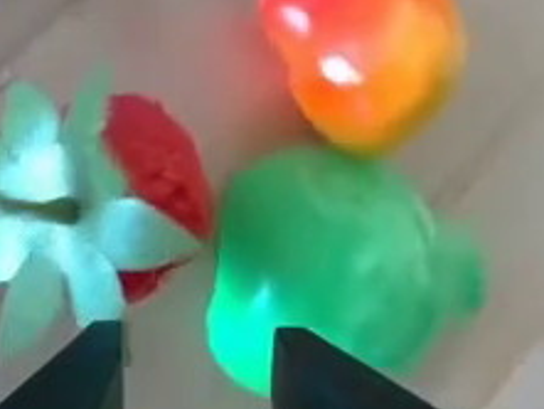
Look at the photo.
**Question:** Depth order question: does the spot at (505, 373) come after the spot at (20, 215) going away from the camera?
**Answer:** Yes

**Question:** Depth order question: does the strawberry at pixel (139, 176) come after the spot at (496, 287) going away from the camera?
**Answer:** No

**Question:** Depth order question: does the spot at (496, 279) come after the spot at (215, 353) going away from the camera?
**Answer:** Yes

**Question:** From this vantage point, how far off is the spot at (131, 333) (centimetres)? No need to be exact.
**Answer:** 14 centimetres or so.

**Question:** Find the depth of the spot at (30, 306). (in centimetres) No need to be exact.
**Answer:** 12 centimetres.

